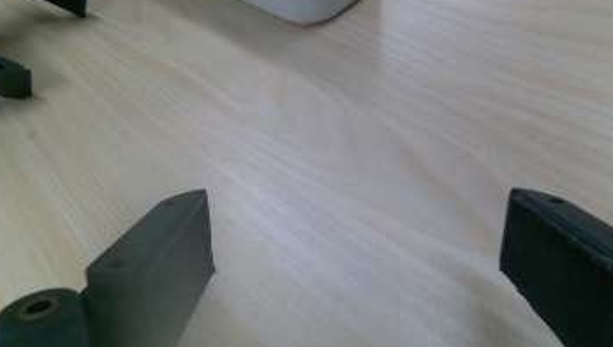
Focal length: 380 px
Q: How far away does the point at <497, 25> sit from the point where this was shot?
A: 184 millimetres
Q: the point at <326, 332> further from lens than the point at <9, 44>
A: No
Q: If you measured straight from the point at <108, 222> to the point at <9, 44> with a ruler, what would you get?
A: 185 millimetres
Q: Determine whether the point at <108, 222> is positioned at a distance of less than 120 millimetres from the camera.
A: No
